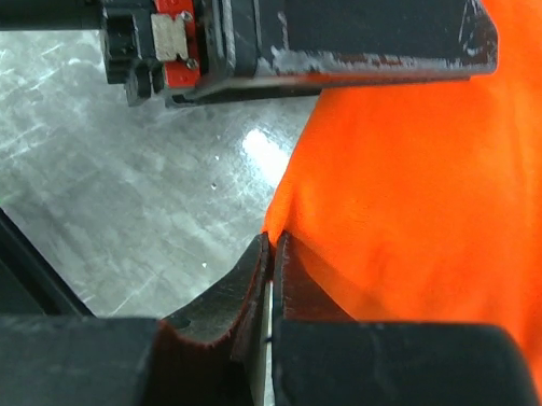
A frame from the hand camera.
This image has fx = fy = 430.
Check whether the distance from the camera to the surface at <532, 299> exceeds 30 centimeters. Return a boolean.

false

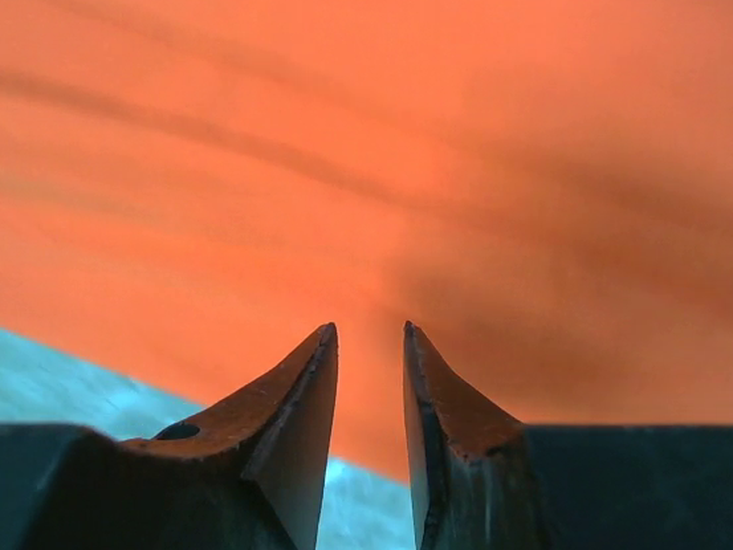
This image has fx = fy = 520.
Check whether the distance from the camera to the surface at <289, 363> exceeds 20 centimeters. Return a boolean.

false

